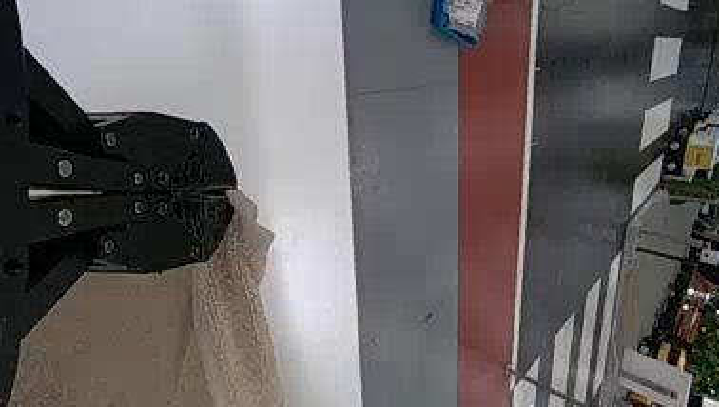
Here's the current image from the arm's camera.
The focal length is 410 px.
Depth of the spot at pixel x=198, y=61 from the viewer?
Roughly 39.1 cm
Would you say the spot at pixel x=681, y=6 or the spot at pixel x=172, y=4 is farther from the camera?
The spot at pixel x=681, y=6
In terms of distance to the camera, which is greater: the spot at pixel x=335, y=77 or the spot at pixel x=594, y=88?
The spot at pixel x=594, y=88
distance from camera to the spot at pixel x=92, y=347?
Roughly 35.3 cm
